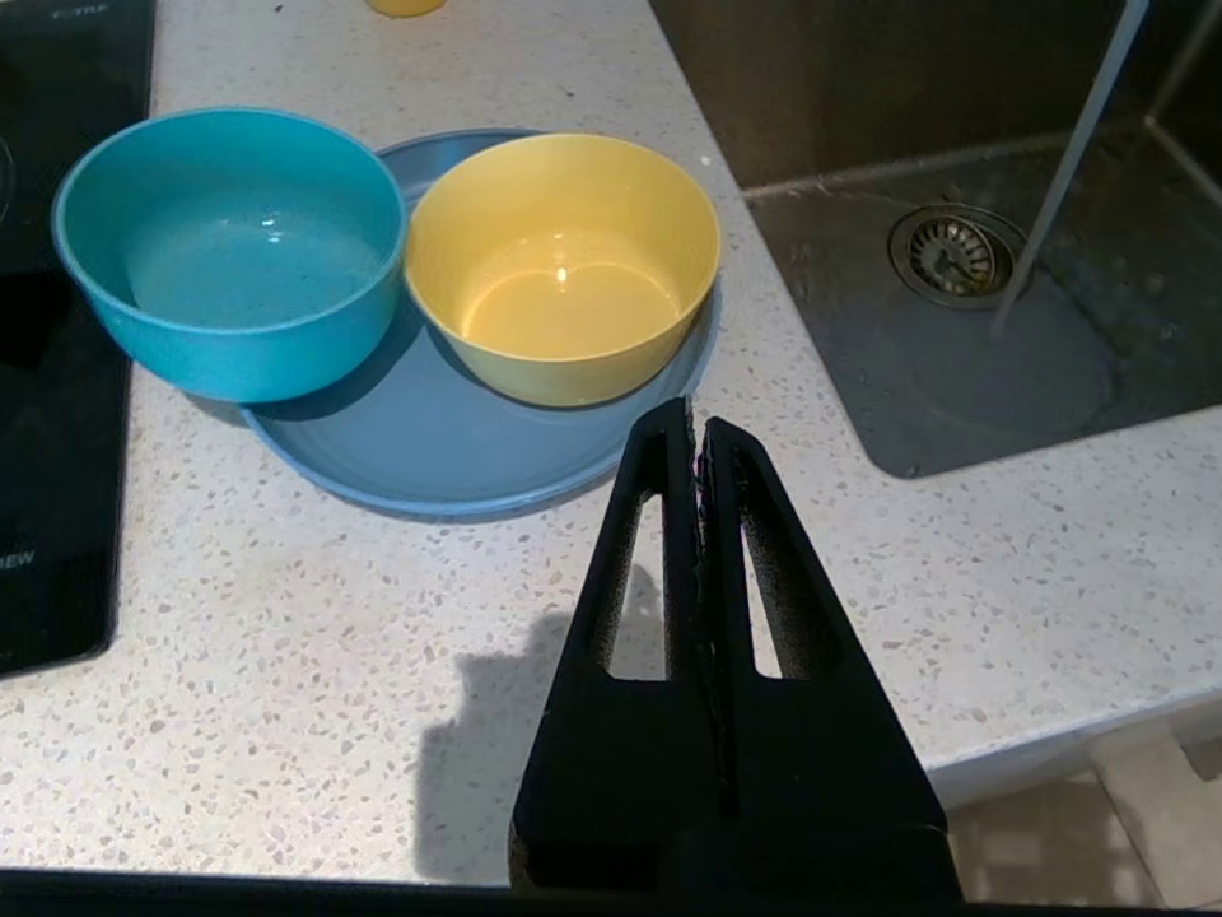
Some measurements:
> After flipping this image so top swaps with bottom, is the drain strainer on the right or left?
Right.
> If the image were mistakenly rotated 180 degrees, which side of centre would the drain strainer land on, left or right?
Left.
